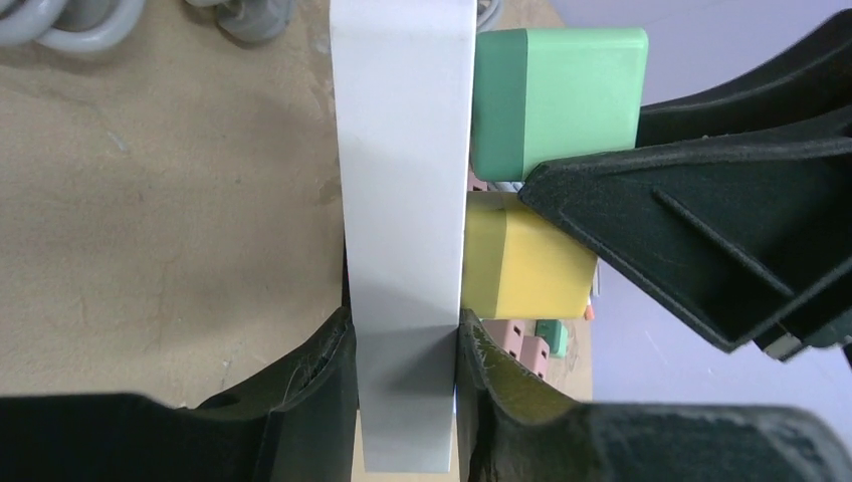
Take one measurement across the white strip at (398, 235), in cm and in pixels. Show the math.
Actual size ≈ 3.0 cm
Opposite edges: (346, 235), (462, 235)
Apparent size = 462 - 346 = 116 px
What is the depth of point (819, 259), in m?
0.116
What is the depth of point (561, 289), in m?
0.147
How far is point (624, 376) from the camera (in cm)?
72.5
